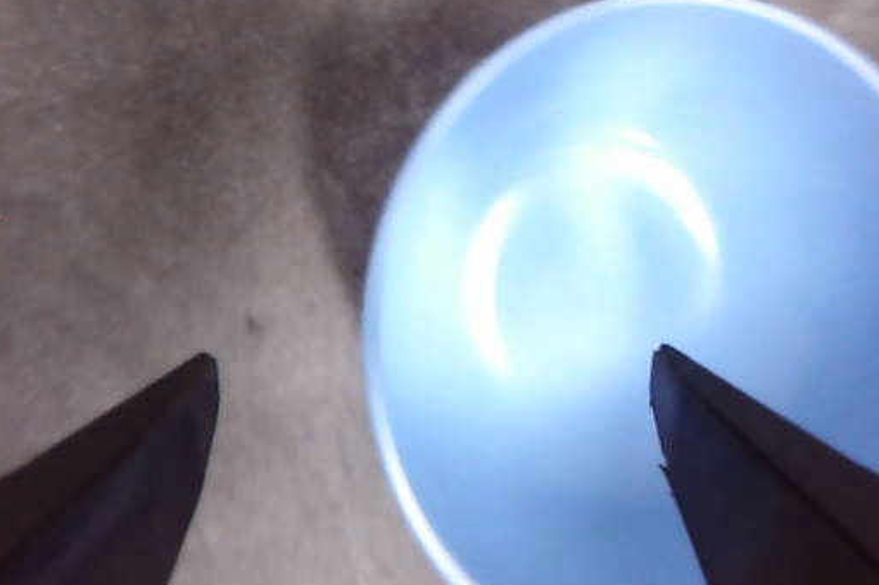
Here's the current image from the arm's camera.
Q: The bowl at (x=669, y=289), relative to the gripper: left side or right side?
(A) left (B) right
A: (B)
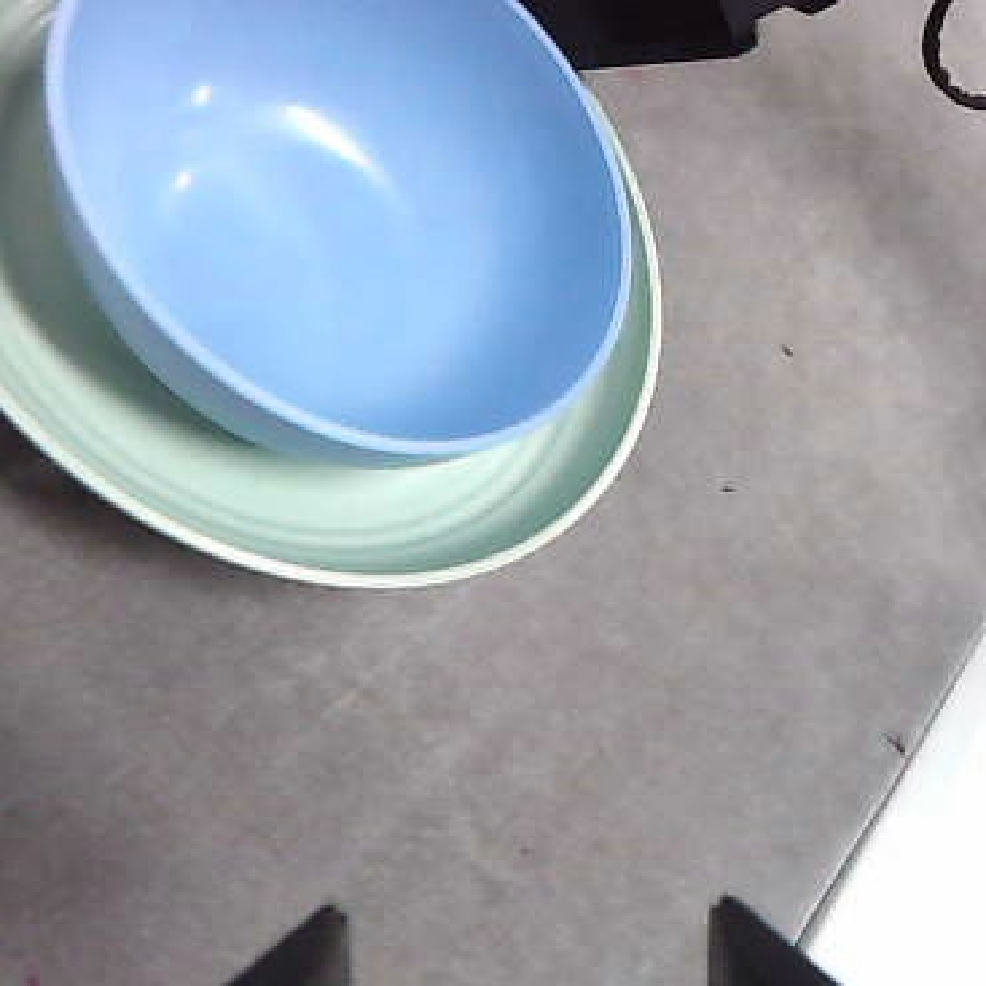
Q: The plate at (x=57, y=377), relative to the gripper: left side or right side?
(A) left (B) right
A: (A)
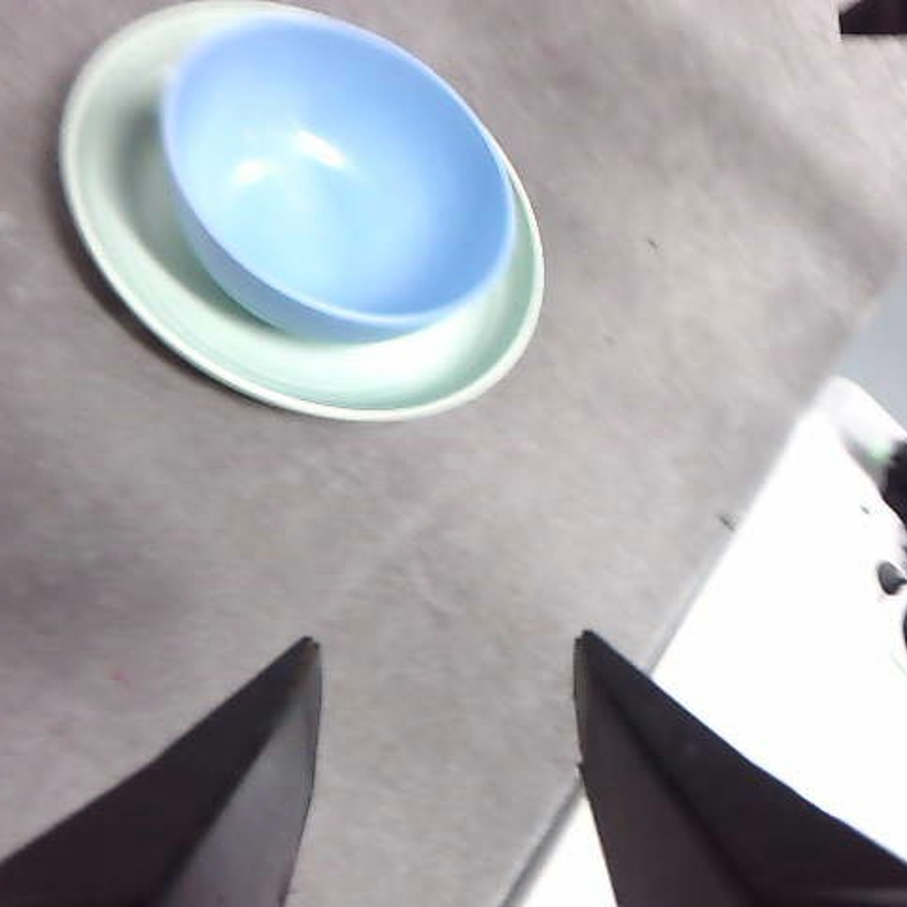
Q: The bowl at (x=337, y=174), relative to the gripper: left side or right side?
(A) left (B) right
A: (A)
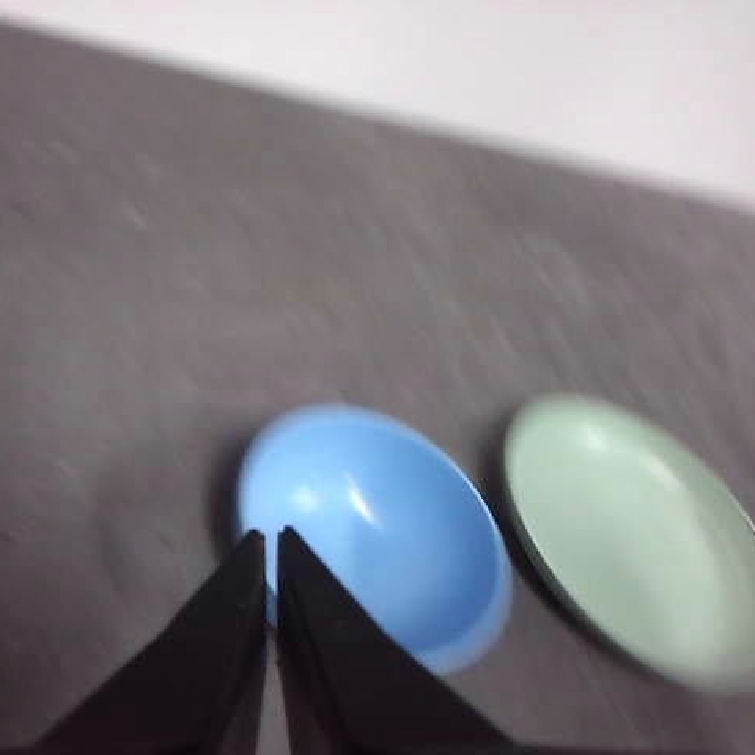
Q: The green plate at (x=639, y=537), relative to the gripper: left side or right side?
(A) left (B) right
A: (B)
